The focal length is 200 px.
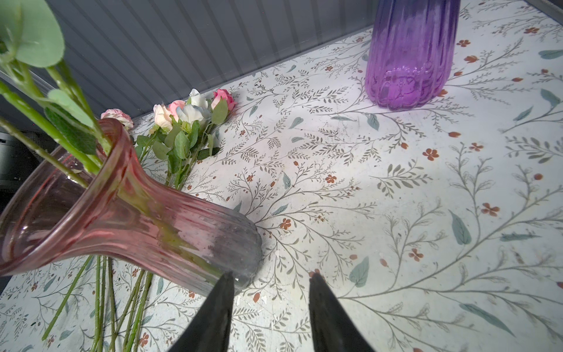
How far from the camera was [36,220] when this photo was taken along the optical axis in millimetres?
137

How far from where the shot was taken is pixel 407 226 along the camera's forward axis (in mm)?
227

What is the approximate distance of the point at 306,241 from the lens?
0.856ft

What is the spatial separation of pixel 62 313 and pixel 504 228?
2.163 feet

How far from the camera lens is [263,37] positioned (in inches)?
19.44

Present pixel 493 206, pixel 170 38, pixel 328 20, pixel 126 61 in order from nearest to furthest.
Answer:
pixel 493 206 → pixel 328 20 → pixel 170 38 → pixel 126 61

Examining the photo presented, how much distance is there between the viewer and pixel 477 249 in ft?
0.64

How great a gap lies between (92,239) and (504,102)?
1.439ft

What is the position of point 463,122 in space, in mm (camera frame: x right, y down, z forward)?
(254, -61, 260)

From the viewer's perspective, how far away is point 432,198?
230 millimetres

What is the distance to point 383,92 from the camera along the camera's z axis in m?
0.29

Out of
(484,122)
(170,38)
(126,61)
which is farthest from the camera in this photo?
(126,61)

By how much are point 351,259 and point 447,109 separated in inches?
9.43

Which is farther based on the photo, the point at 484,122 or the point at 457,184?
the point at 484,122

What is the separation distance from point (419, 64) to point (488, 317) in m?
0.26

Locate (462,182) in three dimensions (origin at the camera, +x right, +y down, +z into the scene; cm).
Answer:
(22.1, 1.2, 22.7)

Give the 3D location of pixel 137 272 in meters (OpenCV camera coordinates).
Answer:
(-0.229, 0.163, 0.341)

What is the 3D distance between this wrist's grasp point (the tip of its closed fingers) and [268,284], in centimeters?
18.0

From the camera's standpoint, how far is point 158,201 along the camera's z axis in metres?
0.15

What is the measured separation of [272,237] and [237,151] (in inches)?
7.27

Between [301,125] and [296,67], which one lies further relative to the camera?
[296,67]

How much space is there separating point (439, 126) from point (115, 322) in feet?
1.81

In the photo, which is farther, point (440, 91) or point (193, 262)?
point (440, 91)

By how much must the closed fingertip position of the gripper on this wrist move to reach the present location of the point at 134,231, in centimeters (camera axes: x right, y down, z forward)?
(-8.9, -1.4, 3.6)

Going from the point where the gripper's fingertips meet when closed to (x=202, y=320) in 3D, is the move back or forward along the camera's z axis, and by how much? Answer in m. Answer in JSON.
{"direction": "back", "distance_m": 0.030}

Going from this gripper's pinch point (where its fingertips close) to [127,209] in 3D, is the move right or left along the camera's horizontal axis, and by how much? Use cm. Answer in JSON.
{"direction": "left", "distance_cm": 8.7}

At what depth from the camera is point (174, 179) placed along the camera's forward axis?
1.368ft
